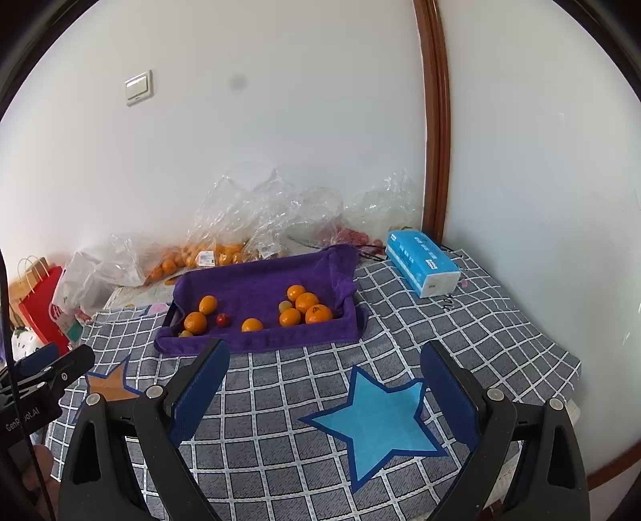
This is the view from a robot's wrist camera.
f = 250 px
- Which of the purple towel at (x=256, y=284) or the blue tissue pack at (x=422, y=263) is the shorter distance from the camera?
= blue tissue pack
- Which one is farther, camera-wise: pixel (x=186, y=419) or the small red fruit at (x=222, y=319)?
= small red fruit at (x=222, y=319)
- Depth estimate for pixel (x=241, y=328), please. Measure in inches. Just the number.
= 14.1
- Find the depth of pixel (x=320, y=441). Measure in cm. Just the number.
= 22.9
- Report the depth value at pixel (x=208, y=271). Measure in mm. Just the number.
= 487
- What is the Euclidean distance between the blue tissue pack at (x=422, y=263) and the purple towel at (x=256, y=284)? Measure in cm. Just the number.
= 32.2
